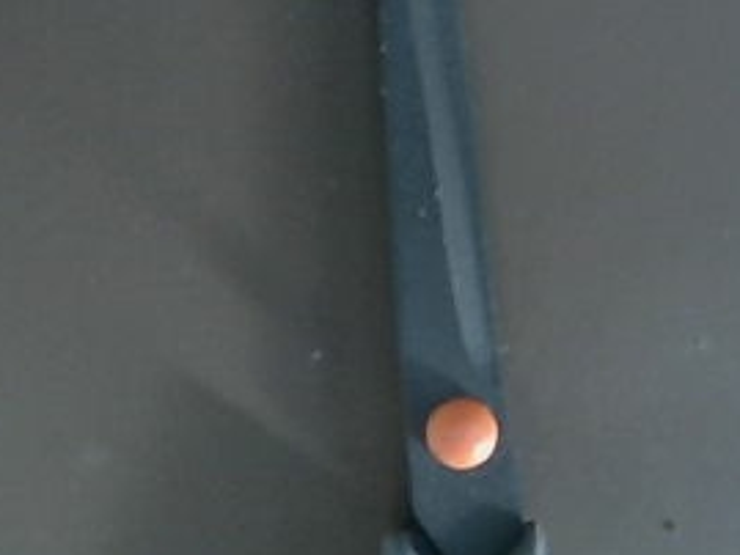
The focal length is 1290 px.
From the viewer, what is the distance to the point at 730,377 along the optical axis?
0.612 ft

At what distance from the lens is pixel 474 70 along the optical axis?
17.8cm

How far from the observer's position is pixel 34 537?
0.178m

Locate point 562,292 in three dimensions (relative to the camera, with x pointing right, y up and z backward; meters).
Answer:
(0.027, -0.002, -0.182)

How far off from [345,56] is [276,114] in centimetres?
1.2

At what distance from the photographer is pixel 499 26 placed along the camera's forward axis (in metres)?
0.177

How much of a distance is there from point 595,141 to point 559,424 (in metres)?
0.041

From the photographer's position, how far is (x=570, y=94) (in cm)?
18.0

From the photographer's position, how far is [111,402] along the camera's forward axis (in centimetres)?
17.8

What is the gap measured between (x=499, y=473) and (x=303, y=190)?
4.9cm

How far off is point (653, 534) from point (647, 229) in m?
0.045

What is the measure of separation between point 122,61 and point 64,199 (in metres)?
0.020

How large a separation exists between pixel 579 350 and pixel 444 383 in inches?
0.81

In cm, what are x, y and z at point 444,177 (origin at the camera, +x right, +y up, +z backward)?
(1.0, 1.4, -17.7)

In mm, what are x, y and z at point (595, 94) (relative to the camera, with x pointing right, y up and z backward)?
(31, 25, -180)

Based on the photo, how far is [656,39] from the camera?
18.0cm

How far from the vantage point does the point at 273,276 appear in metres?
0.178

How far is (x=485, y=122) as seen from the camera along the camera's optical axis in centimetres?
17.9
